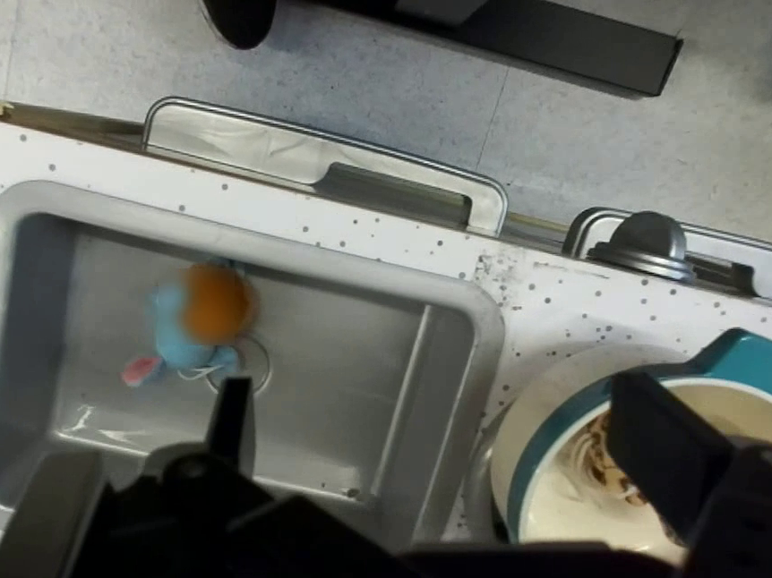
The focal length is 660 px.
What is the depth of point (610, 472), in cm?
28.5
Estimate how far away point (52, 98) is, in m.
0.84
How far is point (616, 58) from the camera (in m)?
0.80
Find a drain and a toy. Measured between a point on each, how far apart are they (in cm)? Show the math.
Drain: pixel (254, 356), depth ~ 39.4 cm
Toy: pixel (202, 307), depth ~ 35.0 cm
Gap in the image plane ~ 3.7 cm
Depth gap = 39.4 - 35.0 = 4.4 cm
Distance = sqrt(gap in the image plane**2 + depth gap**2) = sqrt(3.7**2 + 4.4**2) = 5.7 cm
